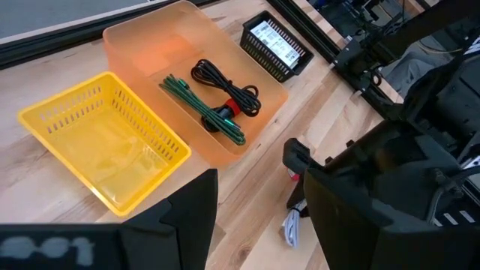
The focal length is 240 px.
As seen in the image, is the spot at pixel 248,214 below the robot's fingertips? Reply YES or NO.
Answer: YES
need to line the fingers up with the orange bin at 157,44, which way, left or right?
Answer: Left
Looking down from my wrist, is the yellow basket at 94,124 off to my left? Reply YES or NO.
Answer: YES
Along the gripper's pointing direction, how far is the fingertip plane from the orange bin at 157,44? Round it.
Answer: 37 centimetres
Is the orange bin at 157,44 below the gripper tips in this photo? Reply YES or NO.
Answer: NO
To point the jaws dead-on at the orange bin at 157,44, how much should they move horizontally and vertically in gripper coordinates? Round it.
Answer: Left: 16 centimetres and up: 6 centimetres
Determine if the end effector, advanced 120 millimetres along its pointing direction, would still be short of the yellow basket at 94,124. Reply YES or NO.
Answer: YES
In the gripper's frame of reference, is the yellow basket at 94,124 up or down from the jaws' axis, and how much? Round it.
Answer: Down: 4 centimetres
